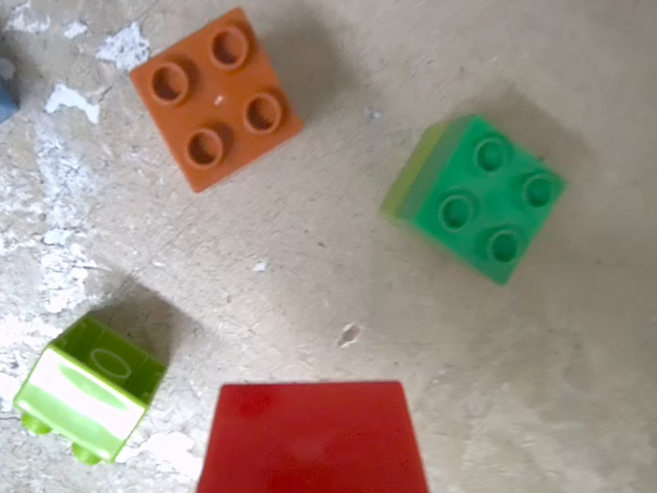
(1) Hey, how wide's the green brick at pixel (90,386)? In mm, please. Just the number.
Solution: 31
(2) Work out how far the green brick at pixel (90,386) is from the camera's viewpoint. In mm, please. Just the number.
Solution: 143
